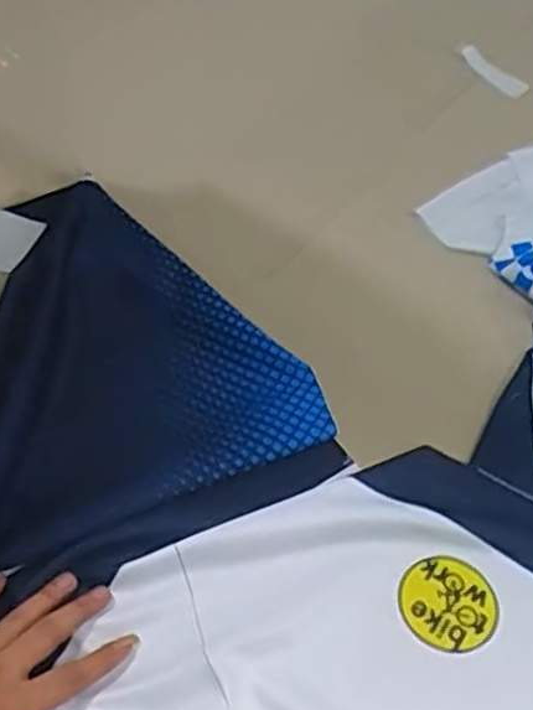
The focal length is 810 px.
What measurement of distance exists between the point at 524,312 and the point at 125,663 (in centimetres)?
44.0

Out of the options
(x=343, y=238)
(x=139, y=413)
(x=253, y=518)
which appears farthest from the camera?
(x=343, y=238)

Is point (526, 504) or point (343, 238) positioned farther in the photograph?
point (343, 238)

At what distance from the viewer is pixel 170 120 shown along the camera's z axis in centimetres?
143.2

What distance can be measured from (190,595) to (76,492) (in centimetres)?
12.4

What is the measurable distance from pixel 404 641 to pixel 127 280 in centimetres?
37.9

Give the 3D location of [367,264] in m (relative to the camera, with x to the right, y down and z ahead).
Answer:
(0.093, -0.084, 0.761)

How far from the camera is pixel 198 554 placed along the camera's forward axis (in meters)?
0.587

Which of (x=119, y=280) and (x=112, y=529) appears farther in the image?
(x=119, y=280)

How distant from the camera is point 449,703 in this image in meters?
0.546

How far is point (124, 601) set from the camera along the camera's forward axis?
1.873 feet

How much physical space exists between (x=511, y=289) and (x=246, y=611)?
376 mm

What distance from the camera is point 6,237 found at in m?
0.775

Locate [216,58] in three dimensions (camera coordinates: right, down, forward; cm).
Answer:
(-8.1, -46.9, 128.4)

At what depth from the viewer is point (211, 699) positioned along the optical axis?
0.524 metres

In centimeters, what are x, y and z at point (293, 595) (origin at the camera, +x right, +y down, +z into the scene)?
(1.8, 16.8, 56.7)

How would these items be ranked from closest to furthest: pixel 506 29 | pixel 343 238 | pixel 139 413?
1. pixel 139 413
2. pixel 343 238
3. pixel 506 29

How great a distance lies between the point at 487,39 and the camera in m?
0.931

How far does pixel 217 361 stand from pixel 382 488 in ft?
0.567

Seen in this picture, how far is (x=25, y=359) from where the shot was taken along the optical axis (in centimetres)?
68.5

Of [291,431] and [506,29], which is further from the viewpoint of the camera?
[506,29]

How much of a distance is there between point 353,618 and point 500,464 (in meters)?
0.172

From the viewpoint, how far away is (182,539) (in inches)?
23.16
